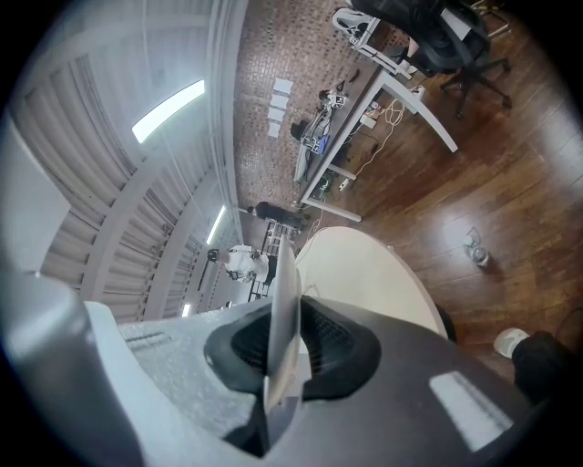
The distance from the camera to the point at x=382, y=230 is 109.5 cm.
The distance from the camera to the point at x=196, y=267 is 378.0 cm.
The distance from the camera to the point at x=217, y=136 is 227.8 cm.
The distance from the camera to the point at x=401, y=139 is 101.2 cm.
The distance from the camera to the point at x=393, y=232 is 97.3 cm.
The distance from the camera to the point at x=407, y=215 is 86.5 cm.
